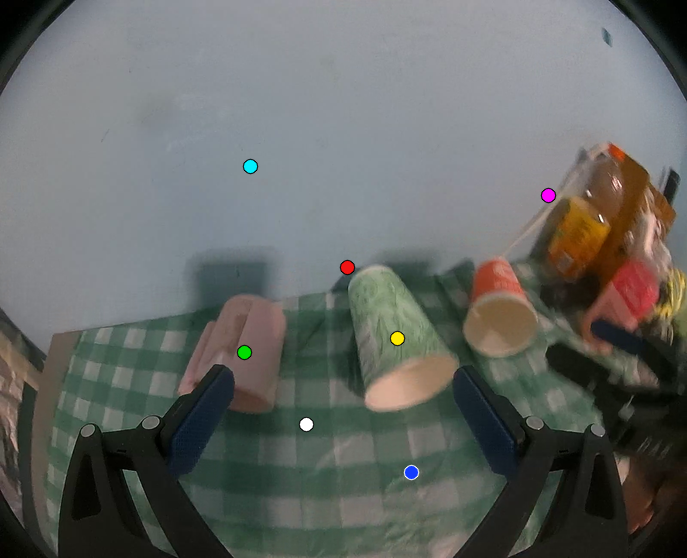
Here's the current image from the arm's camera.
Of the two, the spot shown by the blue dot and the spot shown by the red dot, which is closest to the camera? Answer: spot shown by the blue dot
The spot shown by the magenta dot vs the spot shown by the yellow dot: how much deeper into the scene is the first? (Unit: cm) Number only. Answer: 9.5
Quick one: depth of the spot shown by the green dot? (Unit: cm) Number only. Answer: 19.7
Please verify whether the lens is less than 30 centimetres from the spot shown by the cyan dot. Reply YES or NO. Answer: YES.
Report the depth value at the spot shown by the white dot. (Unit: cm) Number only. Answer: 22.3
